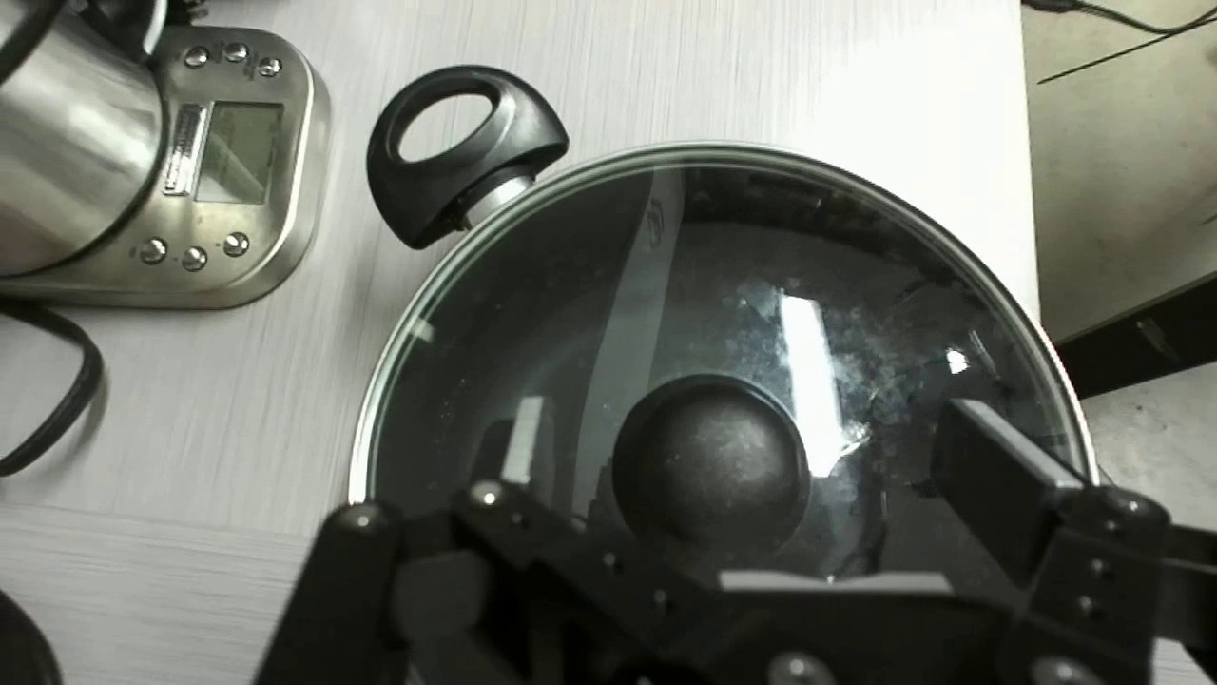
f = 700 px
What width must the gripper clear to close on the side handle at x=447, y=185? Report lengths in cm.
About 8.0 centimetres
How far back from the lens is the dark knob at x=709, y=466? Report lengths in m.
About 0.211 metres
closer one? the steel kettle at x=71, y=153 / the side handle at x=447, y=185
The side handle
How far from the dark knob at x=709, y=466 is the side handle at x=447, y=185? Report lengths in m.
About 0.154 metres
